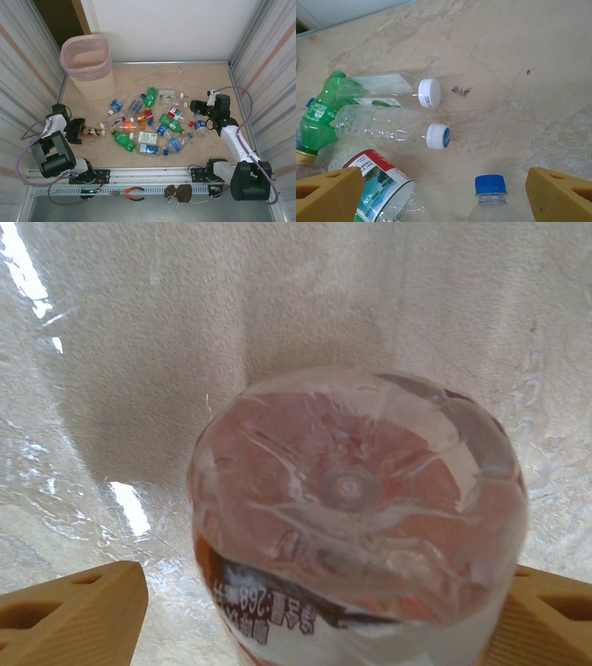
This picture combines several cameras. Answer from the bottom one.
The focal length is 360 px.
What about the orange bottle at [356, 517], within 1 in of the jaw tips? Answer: No.
